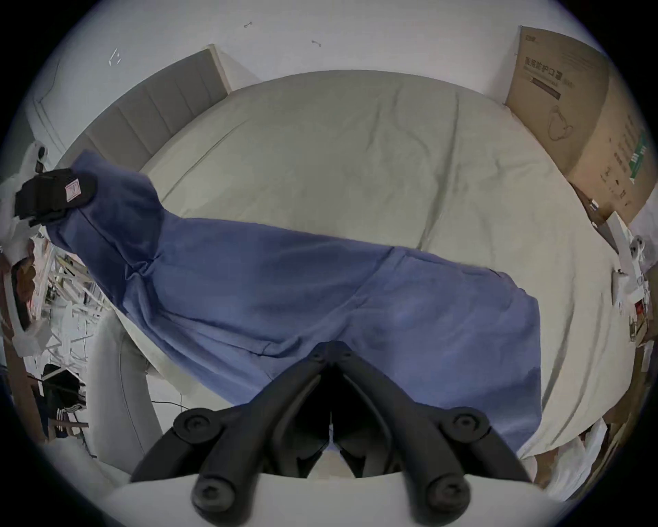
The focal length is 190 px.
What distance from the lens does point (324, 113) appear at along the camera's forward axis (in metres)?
0.342

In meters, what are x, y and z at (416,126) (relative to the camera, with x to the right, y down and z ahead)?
(0.165, -0.260, 0.285)

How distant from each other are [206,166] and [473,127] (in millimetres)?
583

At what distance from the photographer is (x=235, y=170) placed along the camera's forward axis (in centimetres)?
28.1

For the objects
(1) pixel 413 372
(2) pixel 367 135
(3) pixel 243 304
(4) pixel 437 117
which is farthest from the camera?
(4) pixel 437 117

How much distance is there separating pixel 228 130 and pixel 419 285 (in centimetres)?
55.4

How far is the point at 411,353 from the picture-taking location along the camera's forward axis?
14.0 cm

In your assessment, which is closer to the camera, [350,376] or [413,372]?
[350,376]

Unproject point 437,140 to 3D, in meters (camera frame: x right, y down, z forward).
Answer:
(0.188, -0.214, 0.260)

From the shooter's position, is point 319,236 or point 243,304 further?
point 319,236

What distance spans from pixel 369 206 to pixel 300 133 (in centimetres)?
22.1

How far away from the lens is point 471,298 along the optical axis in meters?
0.150

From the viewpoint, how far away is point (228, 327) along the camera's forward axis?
16.0cm

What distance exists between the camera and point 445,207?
0.197 meters

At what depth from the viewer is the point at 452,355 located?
0.133 meters

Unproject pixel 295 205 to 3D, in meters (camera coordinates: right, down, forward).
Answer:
(-0.039, -0.070, 0.224)

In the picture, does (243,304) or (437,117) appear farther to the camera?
(437,117)

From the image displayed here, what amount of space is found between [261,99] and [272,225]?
24.03 inches

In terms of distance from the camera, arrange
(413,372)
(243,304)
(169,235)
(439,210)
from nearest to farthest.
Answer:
(413,372) < (243,304) < (439,210) < (169,235)

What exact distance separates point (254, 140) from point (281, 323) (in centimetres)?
35.6

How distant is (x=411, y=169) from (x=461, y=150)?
0.436ft

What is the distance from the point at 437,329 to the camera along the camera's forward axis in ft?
0.474

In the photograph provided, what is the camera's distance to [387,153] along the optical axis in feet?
0.819
